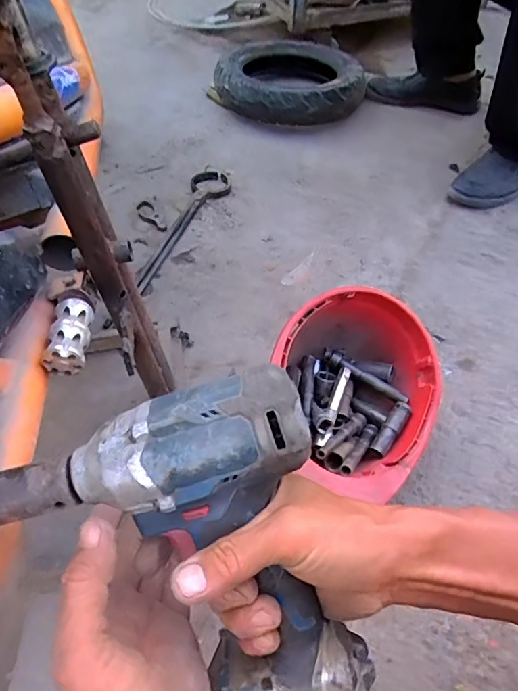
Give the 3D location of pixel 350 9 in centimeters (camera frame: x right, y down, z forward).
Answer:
(23.5, -86.4, 123.4)

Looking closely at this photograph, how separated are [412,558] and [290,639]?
85mm

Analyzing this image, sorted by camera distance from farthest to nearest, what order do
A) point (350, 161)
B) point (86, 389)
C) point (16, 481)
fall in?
1. point (350, 161)
2. point (86, 389)
3. point (16, 481)

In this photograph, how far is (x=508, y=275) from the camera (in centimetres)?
86.0

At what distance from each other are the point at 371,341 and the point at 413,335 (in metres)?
0.06

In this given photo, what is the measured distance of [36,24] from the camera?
0.60 m

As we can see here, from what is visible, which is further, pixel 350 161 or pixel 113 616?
pixel 350 161

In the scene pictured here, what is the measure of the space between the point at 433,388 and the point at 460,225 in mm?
472

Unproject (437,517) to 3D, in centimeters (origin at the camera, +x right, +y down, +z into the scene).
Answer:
(10.3, 10.0, 27.8)

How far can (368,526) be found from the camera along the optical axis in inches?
10.42

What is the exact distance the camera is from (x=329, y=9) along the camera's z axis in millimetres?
1186

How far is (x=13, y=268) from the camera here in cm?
36.6

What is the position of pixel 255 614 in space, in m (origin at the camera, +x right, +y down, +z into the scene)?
(-0.002, 0.145, 0.258)

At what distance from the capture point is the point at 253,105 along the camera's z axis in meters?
1.05

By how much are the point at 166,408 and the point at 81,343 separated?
18.7cm

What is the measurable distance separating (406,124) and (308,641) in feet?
3.76

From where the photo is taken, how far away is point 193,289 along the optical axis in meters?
0.83

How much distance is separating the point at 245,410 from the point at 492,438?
0.55 metres

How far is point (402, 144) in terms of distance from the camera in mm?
1056

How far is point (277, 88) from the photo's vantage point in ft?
3.42

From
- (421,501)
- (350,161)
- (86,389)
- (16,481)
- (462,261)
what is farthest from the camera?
(350,161)

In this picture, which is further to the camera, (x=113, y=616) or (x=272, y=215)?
(x=272, y=215)

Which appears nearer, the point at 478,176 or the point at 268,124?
the point at 478,176
